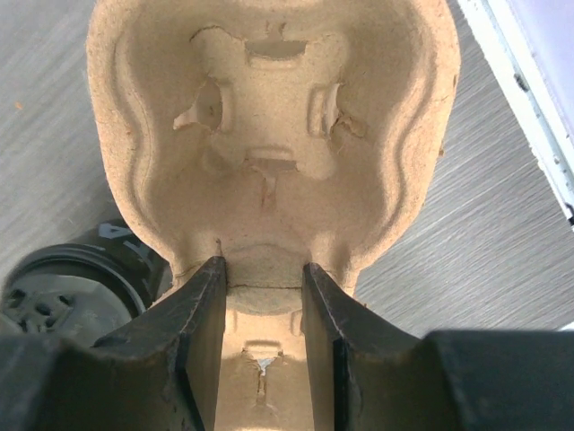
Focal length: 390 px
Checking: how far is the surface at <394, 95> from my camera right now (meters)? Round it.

0.12

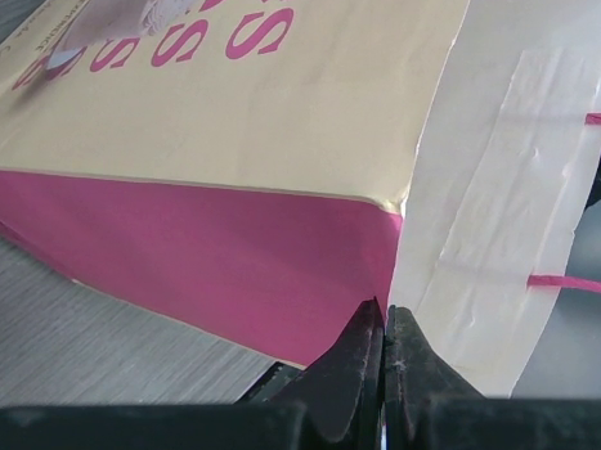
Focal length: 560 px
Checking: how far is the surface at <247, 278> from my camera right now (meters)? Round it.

0.17

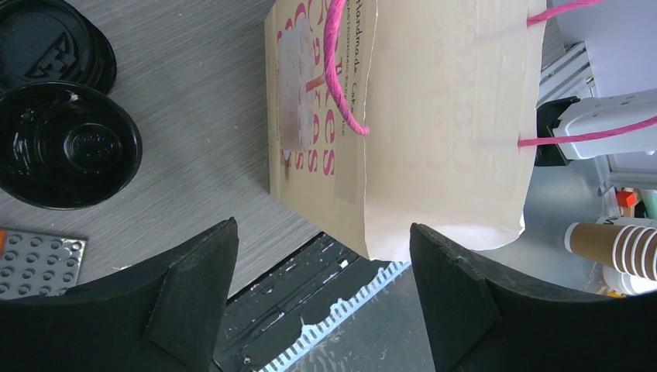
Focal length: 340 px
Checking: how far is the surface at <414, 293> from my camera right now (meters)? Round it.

0.53

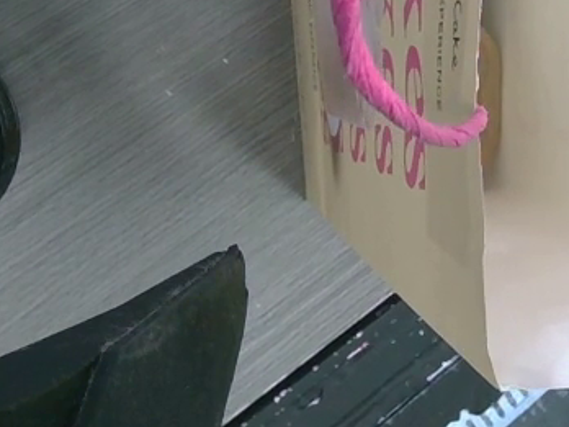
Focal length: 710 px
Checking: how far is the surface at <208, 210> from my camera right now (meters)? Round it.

0.41

